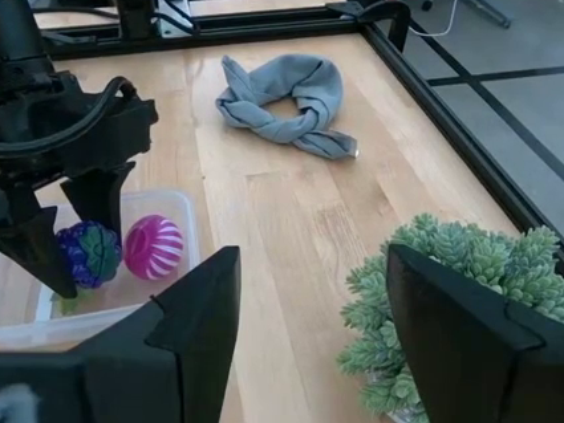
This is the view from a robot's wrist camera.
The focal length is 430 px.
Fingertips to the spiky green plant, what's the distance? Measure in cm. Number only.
17.7
